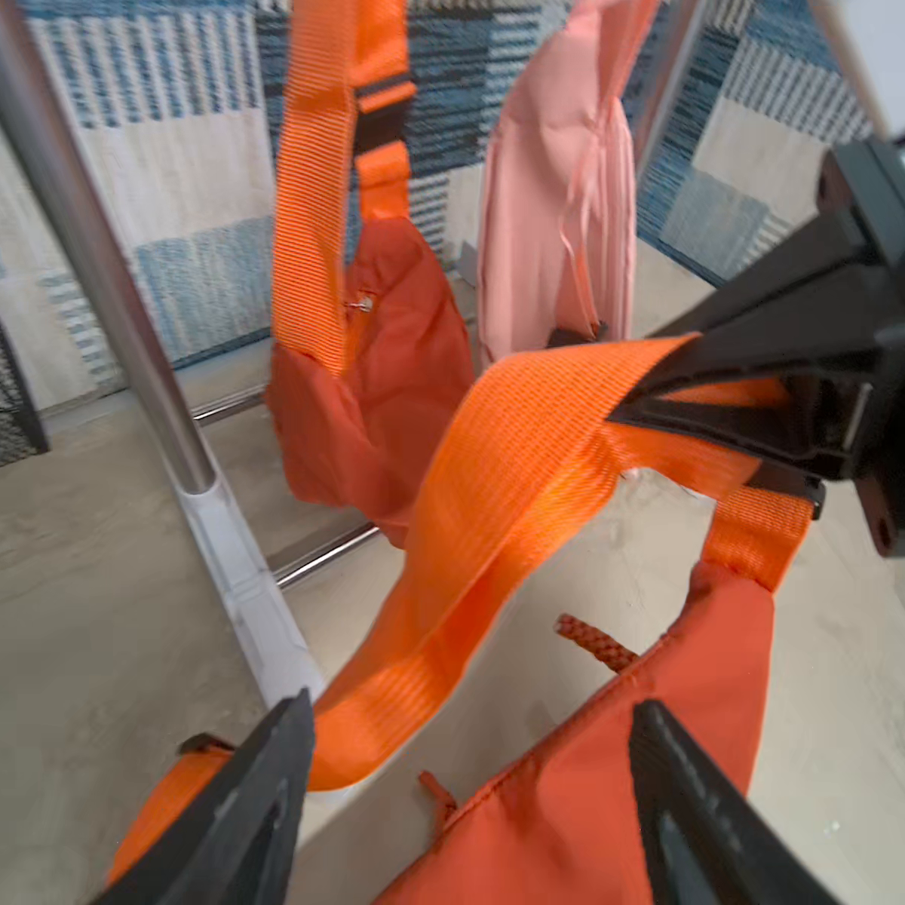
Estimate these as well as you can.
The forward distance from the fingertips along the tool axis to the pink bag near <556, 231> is 14.5 in.
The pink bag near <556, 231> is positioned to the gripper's right.
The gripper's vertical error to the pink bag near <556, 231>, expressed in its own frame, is 1.8 in up.
